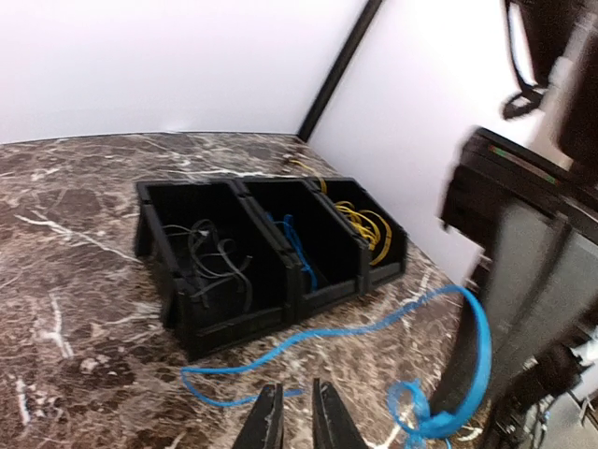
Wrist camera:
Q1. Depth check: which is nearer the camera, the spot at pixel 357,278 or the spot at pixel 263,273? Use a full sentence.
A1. Out of the spot at pixel 357,278 and the spot at pixel 263,273, closest to the camera is the spot at pixel 263,273.

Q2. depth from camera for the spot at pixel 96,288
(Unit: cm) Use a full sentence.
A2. From the viewpoint of this photo, the spot at pixel 96,288 is 27.5 cm away.

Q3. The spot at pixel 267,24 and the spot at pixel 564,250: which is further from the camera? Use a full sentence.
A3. Comparing how far the spot at pixel 267,24 and the spot at pixel 564,250 are from the camera, the farther is the spot at pixel 267,24.

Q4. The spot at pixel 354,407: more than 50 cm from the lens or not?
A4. No.

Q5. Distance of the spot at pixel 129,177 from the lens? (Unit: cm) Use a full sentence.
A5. Looking through the camera, the spot at pixel 129,177 is about 41.8 cm away.

